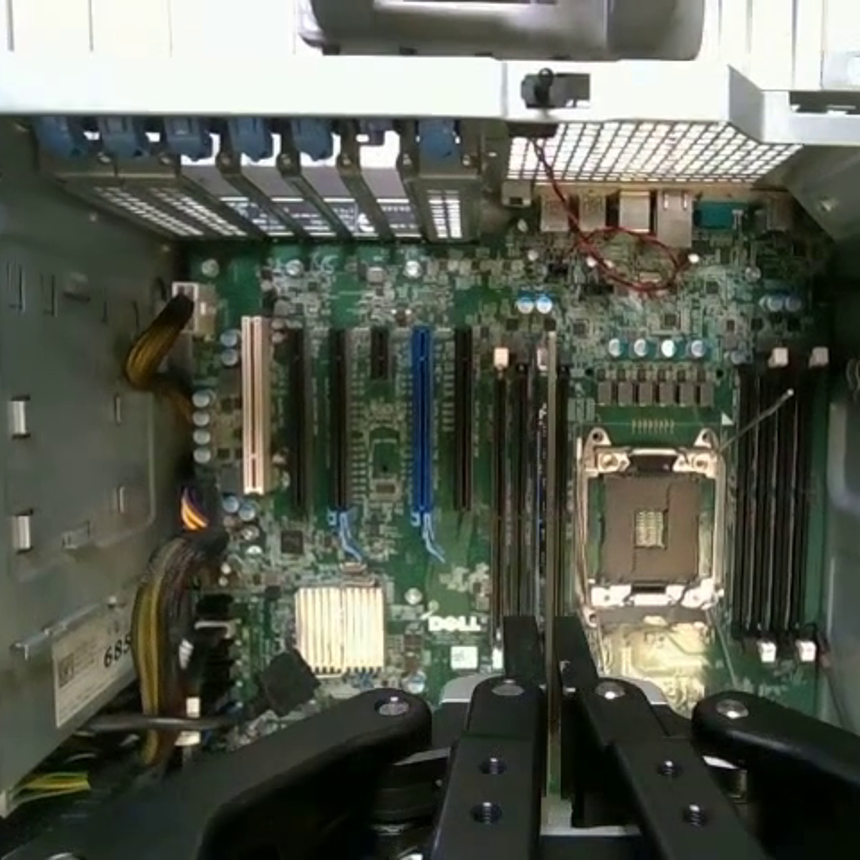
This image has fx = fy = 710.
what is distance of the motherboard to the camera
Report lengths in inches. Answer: Roughly 14.0 inches
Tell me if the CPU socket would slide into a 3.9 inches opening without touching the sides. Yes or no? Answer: Yes
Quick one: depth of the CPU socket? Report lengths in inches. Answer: Roughly 14.2 inches
